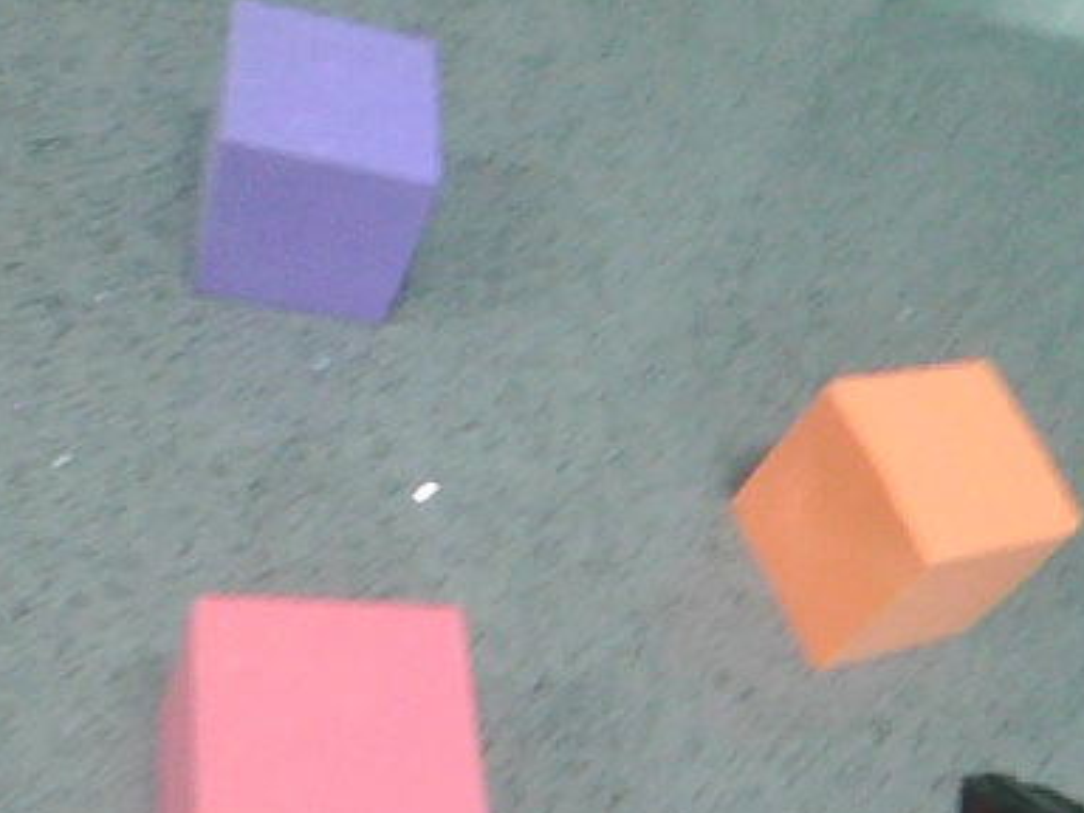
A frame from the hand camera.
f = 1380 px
The purple cube at [320, 162] is approximately 0.06 meters in width.
The distance from the red-pink cube at [320, 774] to the orange cube at [910, 506] is 0.18 meters.
